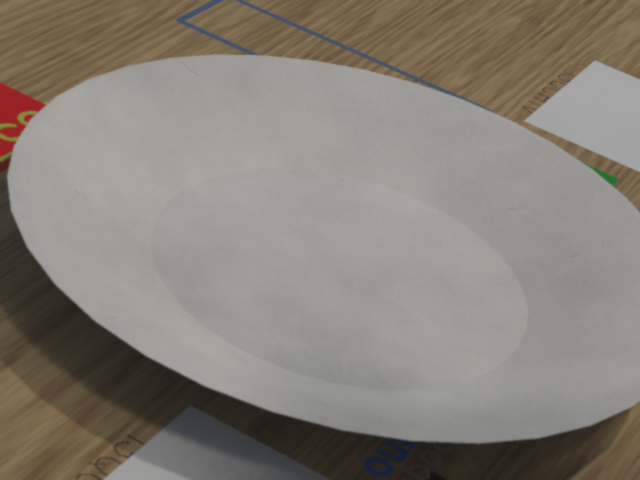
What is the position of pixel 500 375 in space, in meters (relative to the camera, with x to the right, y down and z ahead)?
(0.047, 0.035, 0.456)

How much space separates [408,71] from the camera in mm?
610

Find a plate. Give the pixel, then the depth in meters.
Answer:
[338, 246], 0.495 meters

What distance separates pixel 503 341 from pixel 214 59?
133 mm

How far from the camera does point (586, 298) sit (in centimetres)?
48.8

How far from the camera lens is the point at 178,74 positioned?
0.529 metres

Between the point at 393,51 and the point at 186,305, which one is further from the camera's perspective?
the point at 393,51

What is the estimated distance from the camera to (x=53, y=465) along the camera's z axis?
39.7cm

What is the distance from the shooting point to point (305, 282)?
476 mm

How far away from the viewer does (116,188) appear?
484 mm

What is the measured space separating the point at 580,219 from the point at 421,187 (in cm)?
4.9

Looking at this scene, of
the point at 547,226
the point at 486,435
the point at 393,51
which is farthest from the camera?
the point at 393,51

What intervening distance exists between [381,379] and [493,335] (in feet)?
0.142

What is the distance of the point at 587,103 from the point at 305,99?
12.6 centimetres

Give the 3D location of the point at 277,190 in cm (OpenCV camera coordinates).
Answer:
(-1.2, -1.4, 51.4)

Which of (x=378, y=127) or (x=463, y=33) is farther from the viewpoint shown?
(x=463, y=33)

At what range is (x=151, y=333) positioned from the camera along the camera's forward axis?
41.9 centimetres

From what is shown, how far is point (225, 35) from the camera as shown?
1.977 feet
